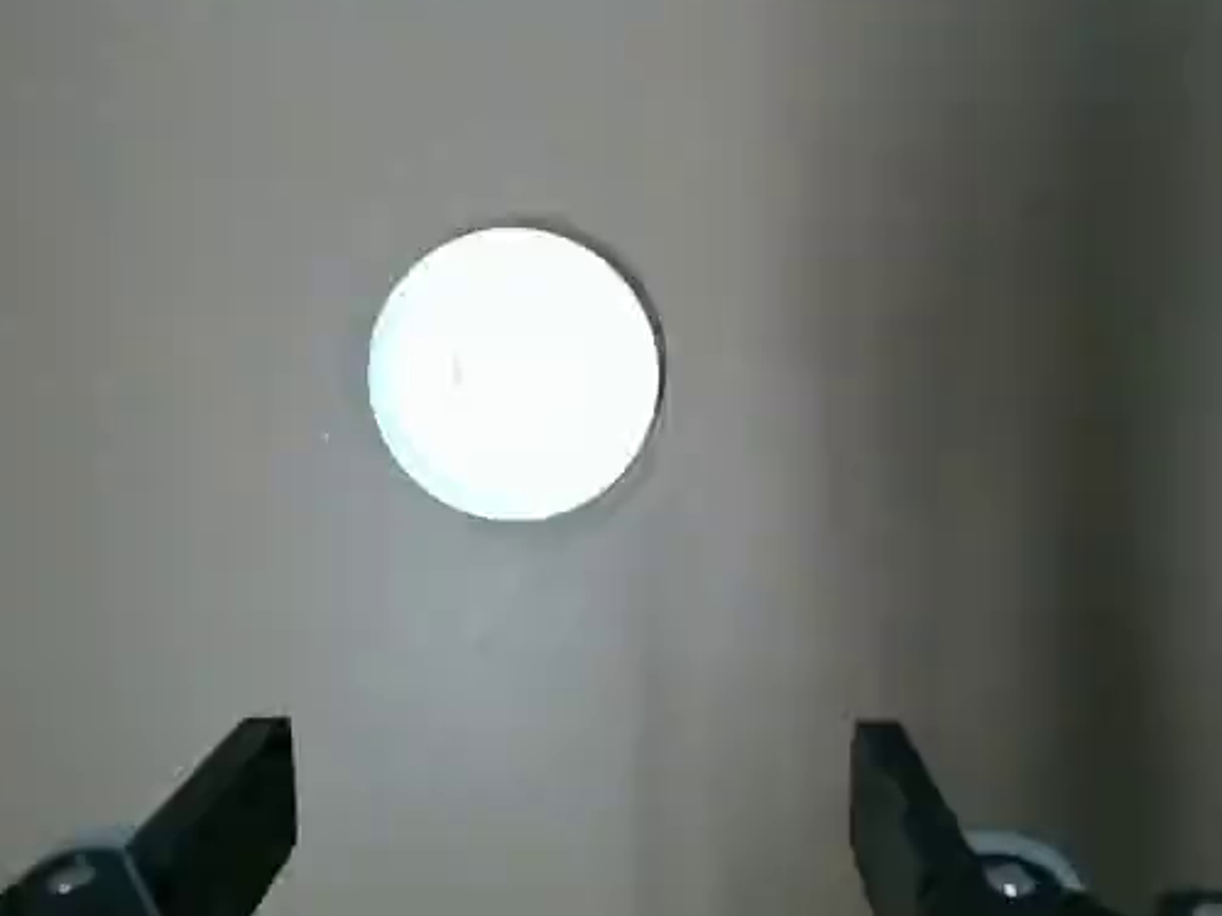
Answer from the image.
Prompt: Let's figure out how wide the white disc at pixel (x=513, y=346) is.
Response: roughly 7.4 inches

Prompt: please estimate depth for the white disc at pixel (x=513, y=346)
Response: roughly 24.3 inches

